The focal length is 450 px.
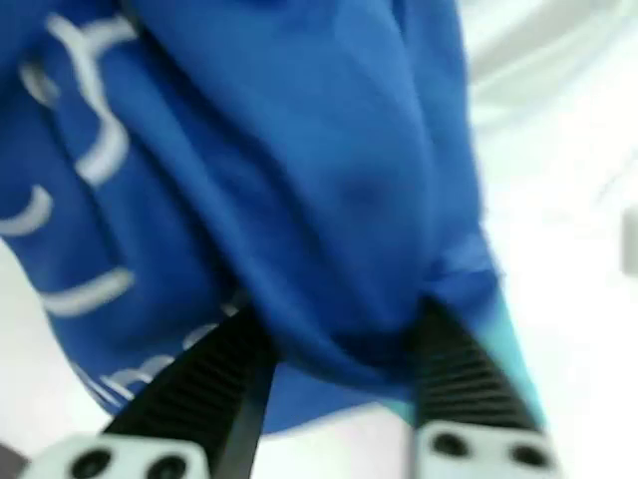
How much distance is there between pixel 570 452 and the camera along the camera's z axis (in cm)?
17.6

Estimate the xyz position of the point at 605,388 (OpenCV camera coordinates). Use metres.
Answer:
(0.106, 0.055, 0.167)

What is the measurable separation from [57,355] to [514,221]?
0.18 meters

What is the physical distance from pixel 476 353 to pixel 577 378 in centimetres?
9.5

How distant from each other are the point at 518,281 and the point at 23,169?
0.15 metres

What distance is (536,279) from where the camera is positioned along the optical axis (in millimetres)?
157

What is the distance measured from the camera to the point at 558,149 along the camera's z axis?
5.65 inches

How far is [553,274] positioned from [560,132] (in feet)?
0.16

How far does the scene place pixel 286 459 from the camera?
0.19 meters

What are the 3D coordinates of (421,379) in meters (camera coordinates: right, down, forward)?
(0.021, 0.029, 0.092)

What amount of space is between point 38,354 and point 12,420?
0.127 feet

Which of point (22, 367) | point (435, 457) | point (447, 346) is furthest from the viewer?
point (22, 367)

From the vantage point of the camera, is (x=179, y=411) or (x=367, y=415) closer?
(x=179, y=411)

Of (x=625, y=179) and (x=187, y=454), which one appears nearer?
(x=187, y=454)

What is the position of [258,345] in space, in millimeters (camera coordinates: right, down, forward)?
(-14, 25, 105)

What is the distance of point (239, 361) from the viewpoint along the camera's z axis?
0.328 feet

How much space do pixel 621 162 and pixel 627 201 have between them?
0.043ft

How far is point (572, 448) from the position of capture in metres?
0.17

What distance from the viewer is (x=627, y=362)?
0.16 m

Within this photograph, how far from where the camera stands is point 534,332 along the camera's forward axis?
16.3 centimetres

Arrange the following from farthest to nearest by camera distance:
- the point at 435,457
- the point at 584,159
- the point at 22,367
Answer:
1. the point at 22,367
2. the point at 584,159
3. the point at 435,457

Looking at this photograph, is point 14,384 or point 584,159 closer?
point 584,159

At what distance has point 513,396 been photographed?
8.6 cm
